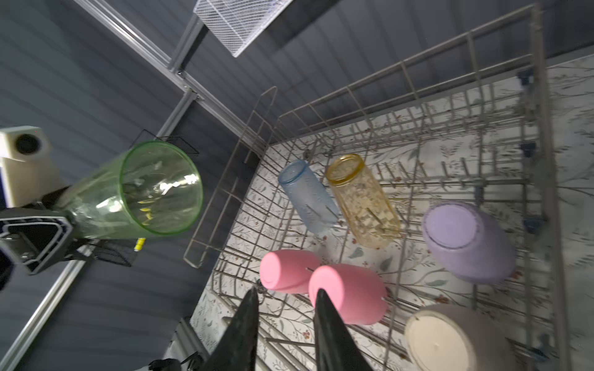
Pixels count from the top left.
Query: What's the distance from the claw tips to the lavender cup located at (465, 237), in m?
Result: About 0.199m.
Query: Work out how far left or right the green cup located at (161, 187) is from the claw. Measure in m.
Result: 0.138m left.
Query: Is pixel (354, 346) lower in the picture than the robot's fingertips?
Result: Yes.
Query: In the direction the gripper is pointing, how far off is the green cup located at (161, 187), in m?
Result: About 0.135m.
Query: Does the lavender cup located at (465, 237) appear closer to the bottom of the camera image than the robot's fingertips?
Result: No.
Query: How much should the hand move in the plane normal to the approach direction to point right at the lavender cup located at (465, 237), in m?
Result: 0.169m right, 0.046m down.
